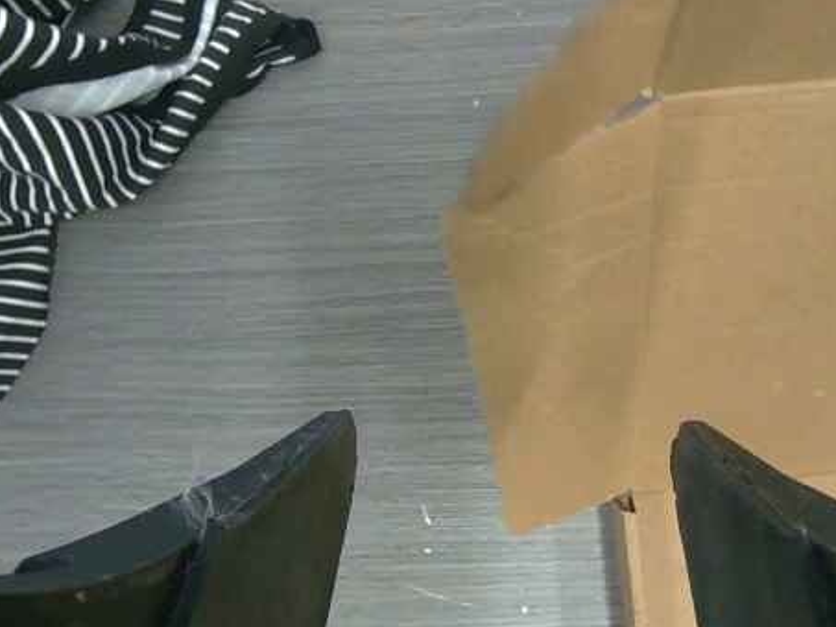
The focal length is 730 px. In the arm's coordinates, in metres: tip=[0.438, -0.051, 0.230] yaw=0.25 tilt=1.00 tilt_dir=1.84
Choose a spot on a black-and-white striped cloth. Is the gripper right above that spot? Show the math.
Black-and-white striped cloth: pixel (56, 120)
Spot straight below the gripper: (519, 424)
Error right in the image ≈ -0.205 m
Error up in the image ≈ 0.131 m
Image right, in the arm's axes = (cos(yaw), sin(yaw)) = (cos(0.25), sin(0.25)) = (0.969, 0.247)
Image up, in the arm's axes = (-sin(yaw), cos(yaw)) = (-0.247, 0.969)
Move = error right × image right + error up × image up = -0.205 × (0.969, 0.247) + 0.131 × (-0.247, 0.969) = (-0.231, 0.076) m
Target = tip + move = (0.438, -0.051) + (-0.231, 0.076) = (0.207, 0.025) m
Length of the move = √((-0.231)² + 0.076²) = 0.243 m
Lined up (within 0.02 m)? 0.243 ≥ 0.02, so no
